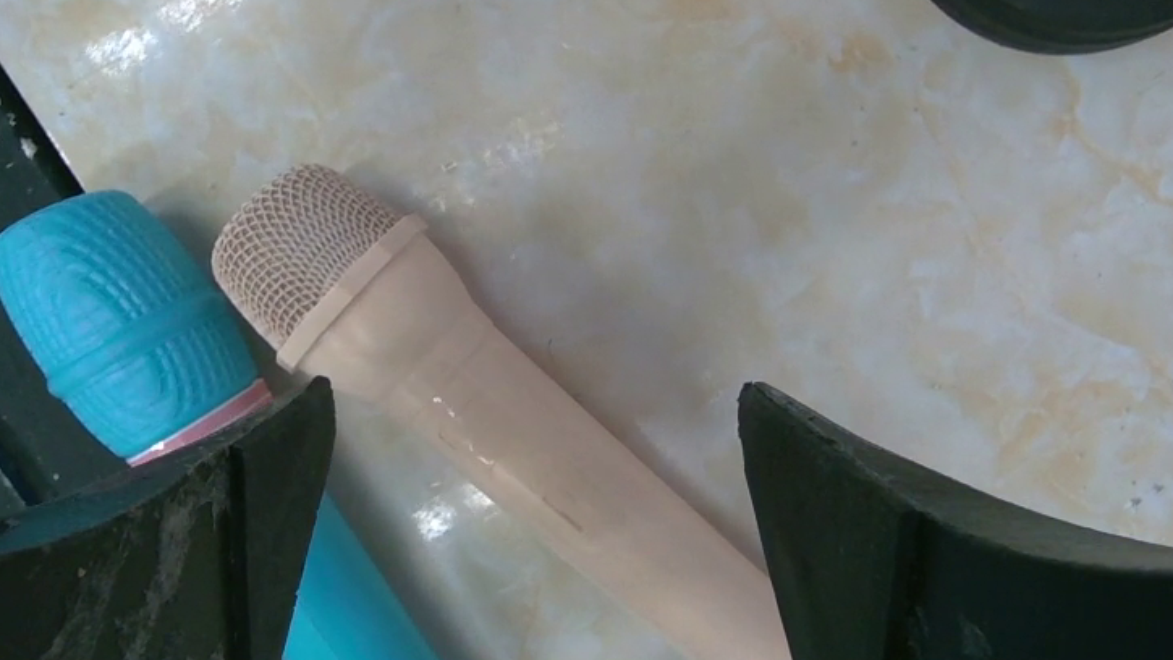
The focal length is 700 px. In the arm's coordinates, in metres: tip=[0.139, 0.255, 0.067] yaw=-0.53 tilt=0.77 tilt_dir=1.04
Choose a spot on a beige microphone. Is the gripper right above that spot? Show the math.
Beige microphone: at (337, 275)
Going straight down, the gripper lands at: (537, 366)
Gap right in the picture ≈ -0.045 m
Gap up in the picture ≈ 0.025 m
Picture right, in the arm's axes = (cos(yaw), sin(yaw)) = (cos(-0.53), sin(-0.53)) = (0.863, -0.506)
Picture up, in the arm's axes = (-sin(yaw), cos(yaw)) = (0.506, 0.863)
Move = gap right × picture right + gap up × picture up = -0.045 × (0.863, -0.506) + 0.025 × (0.506, 0.863) = (-0.026, 0.044) m
New position = tip + move = (0.139, 0.255) + (-0.026, 0.044) = (0.113, 0.299) m
Length of the move = √((-0.026)² + 0.044²) = 0.051 m
Lined up (within 0.02 m)? 0.051 ≥ 0.02, so no
